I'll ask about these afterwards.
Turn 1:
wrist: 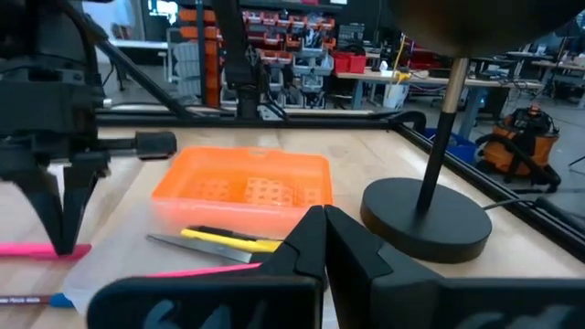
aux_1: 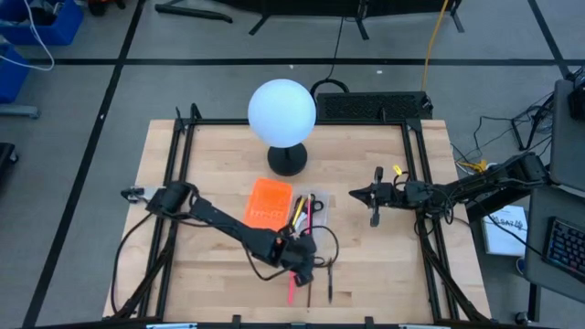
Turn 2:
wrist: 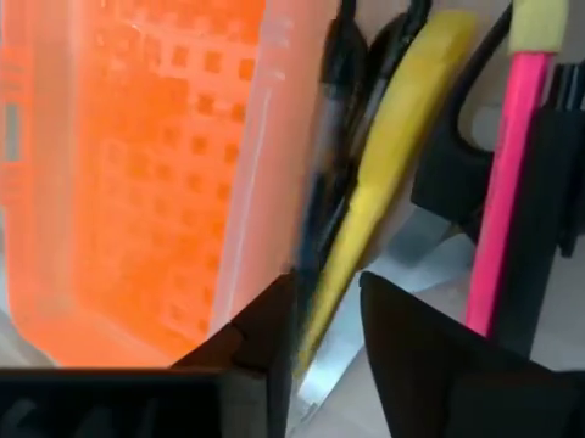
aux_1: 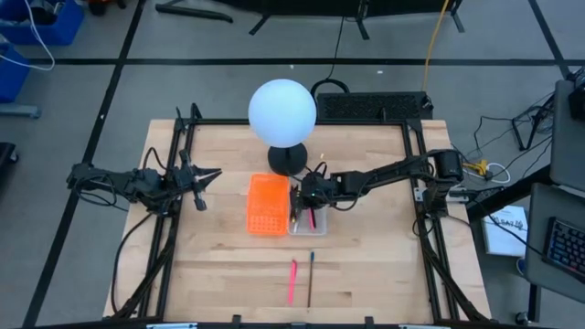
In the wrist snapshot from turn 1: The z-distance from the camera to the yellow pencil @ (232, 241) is 0.31 m.
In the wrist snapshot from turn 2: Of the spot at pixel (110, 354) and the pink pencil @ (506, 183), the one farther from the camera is the spot at pixel (110, 354).
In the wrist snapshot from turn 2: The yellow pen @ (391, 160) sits 0.11 m from the camera.
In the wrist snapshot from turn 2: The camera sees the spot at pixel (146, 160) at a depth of 0.19 m.
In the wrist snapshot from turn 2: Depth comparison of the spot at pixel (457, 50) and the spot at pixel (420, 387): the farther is the spot at pixel (457, 50).
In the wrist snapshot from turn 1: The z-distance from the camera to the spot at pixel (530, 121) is 2.23 m.
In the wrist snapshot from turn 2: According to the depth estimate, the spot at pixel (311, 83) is 0.13 m from the camera.
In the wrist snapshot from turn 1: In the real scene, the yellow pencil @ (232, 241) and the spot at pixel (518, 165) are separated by 2.69 m, point to point.
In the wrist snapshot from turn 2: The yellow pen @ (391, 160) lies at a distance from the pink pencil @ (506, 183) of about 0.03 m.
